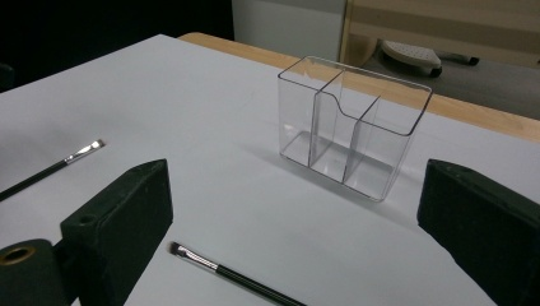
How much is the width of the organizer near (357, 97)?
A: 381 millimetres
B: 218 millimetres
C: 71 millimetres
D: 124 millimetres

D

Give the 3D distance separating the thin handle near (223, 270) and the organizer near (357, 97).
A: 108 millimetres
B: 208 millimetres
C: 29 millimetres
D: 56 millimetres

B

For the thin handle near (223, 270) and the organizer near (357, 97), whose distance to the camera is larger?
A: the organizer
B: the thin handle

A

